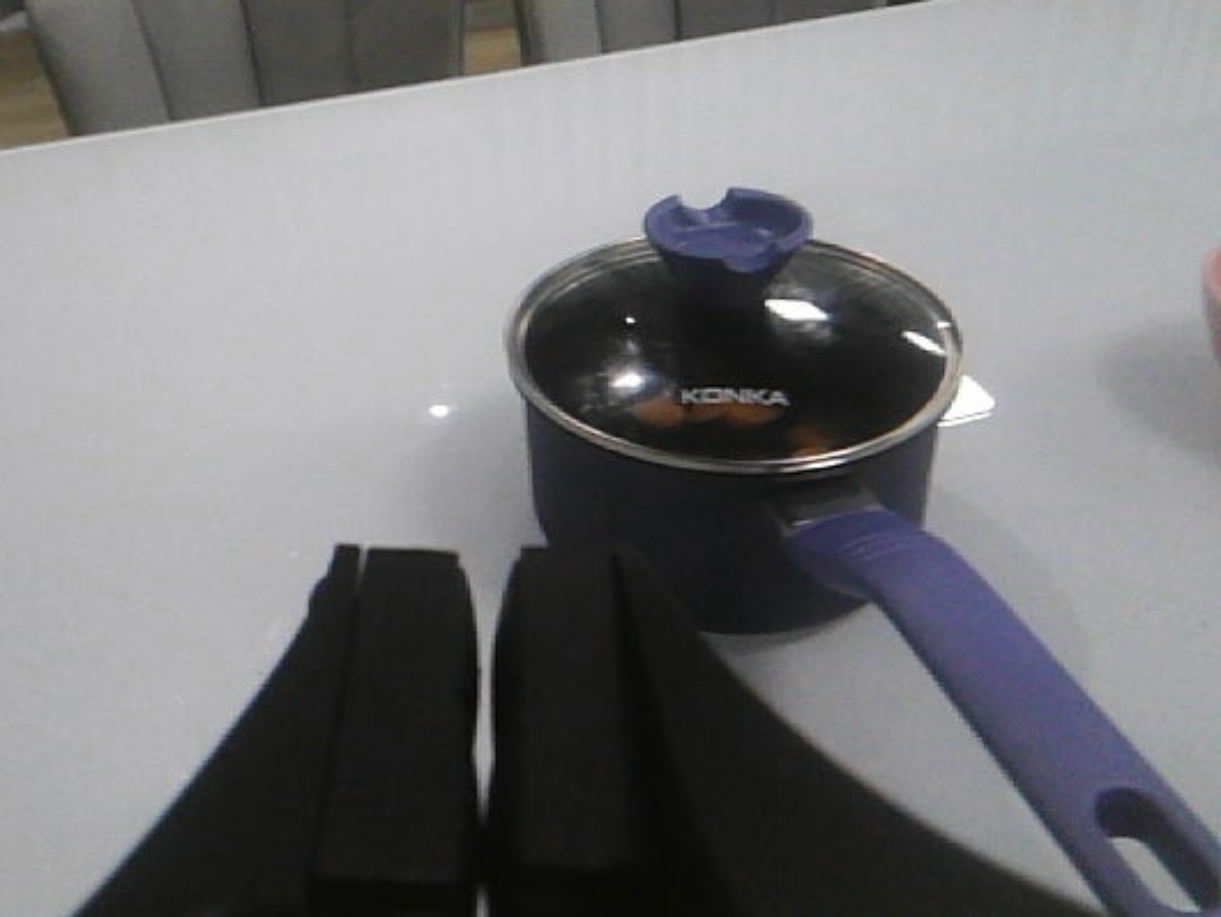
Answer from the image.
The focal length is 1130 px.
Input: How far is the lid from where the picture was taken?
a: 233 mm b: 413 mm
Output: b
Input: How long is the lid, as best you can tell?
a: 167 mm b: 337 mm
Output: a
